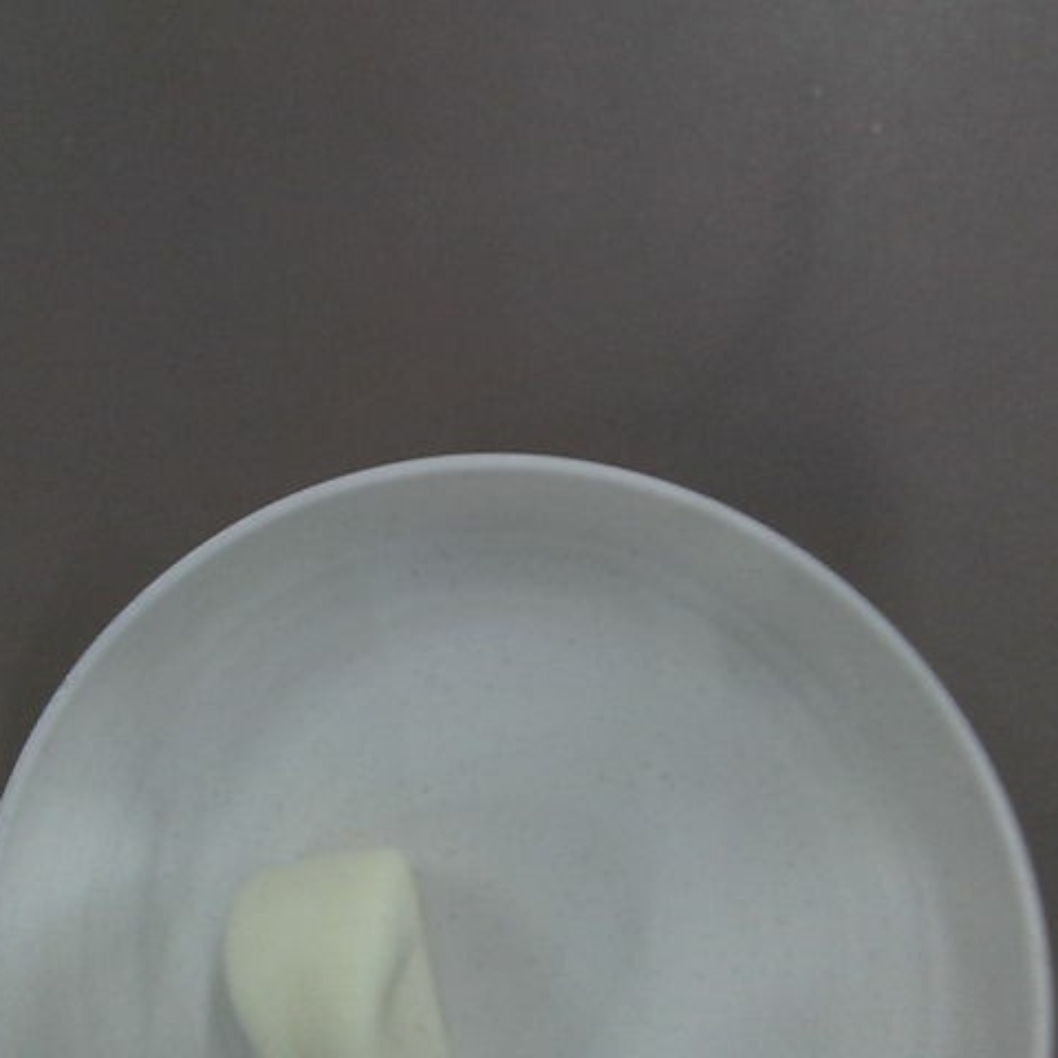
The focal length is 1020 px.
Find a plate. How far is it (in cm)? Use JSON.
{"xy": [622, 662], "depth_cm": 20.8}
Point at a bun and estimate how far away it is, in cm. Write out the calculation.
Location: (333, 964)
Edges: (224, 987), (426, 948)
Size in pixels = sqrt((426 - 224)^2 + (987 - 948)^2) = 206 px
Actual size: about 4.1 cm
Depth = focal length * actual size / size in pixels = 1020 * 4.1 / 206 = 20.3 cm
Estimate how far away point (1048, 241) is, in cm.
20.8
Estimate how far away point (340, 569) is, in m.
0.207
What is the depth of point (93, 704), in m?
0.197
